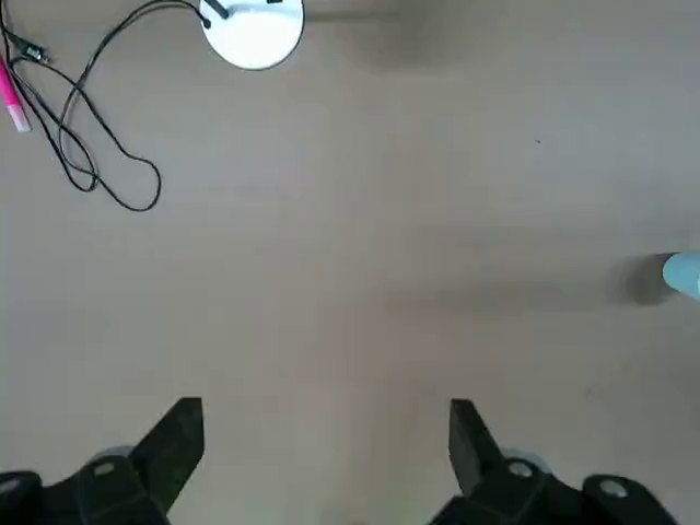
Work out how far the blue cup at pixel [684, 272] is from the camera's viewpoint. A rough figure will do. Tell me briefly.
The blue cup at pixel [684, 272] sits about 59cm away.
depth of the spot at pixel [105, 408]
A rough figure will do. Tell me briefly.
68cm or so.
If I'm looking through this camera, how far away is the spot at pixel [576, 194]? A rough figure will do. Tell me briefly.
The camera is 62cm from the spot at pixel [576, 194].
